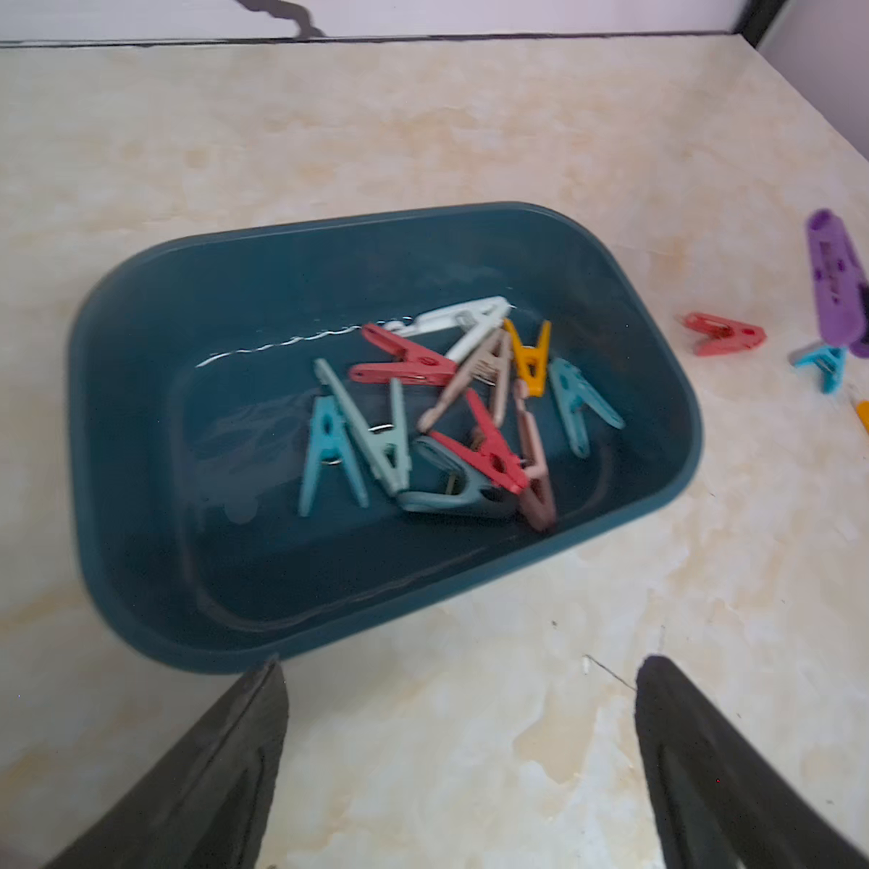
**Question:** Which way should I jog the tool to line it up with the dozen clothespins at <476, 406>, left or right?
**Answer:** Right

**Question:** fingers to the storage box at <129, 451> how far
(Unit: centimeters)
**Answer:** 16.5 centimeters

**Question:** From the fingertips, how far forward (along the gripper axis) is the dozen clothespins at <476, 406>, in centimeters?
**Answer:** 15.6 centimeters

